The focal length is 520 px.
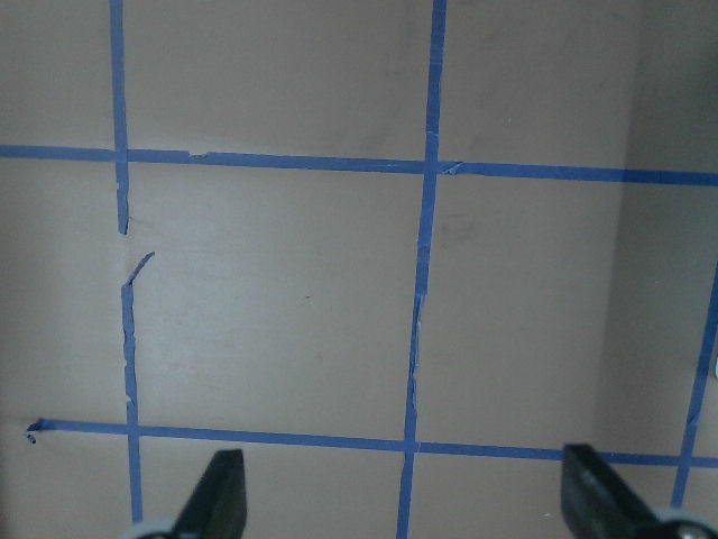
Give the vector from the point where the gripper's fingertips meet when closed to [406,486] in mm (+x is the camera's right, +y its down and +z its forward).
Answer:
(26, 139, 307)

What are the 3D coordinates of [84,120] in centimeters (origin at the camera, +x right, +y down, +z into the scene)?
(-22.3, -11.5, 41.0)

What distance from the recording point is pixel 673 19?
38.0cm

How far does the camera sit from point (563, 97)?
395 mm

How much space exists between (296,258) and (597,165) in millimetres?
249

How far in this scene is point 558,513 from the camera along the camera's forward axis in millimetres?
467

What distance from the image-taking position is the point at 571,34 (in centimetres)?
38.5

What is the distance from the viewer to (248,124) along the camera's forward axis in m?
0.407

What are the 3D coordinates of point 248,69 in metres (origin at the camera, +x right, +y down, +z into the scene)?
(-0.090, -0.151, 0.398)

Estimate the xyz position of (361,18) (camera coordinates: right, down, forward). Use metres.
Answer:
(-0.003, -0.185, 0.388)

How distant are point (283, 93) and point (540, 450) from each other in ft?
1.214

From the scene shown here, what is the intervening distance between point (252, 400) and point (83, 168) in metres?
0.238

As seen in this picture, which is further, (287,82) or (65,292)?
(65,292)

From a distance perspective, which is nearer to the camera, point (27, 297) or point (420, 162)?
point (420, 162)

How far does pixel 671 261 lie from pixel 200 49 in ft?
1.335

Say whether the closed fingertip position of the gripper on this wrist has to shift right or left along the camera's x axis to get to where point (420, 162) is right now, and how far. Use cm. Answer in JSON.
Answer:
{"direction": "right", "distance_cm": 3.2}

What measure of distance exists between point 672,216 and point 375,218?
23.5 centimetres

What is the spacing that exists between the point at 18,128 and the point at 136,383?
0.231m

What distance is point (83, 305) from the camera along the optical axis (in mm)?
442

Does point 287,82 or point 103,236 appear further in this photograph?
point 103,236

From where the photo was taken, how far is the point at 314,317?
0.437 meters

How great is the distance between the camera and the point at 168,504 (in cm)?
47.9

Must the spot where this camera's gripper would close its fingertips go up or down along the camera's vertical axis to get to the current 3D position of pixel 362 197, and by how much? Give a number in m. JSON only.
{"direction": "up", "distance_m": 0.115}

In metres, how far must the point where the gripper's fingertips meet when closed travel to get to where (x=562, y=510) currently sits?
0.048

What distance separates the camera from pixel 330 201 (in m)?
0.417
